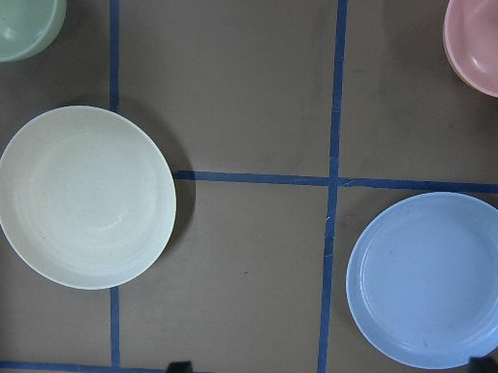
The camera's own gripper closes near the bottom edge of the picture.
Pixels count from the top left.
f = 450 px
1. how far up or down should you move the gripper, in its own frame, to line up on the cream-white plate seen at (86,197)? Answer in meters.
0.035 up
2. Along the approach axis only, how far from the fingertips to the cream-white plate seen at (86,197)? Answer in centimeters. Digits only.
34.2
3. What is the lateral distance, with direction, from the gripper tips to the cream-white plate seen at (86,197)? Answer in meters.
0.246 to the left
